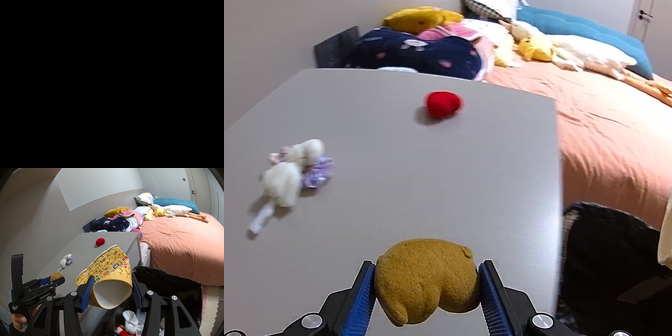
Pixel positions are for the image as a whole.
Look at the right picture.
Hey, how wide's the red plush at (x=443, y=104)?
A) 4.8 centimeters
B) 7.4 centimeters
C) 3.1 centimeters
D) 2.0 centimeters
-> A)
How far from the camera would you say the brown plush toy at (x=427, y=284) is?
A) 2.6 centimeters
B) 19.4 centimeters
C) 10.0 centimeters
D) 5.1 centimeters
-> C)
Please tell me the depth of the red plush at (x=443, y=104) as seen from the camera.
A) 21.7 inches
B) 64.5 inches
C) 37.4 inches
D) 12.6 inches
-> D)
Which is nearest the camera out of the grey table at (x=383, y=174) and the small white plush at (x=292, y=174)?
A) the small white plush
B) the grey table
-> A)
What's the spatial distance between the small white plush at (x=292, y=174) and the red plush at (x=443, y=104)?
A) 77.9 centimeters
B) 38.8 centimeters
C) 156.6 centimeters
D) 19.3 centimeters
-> D)
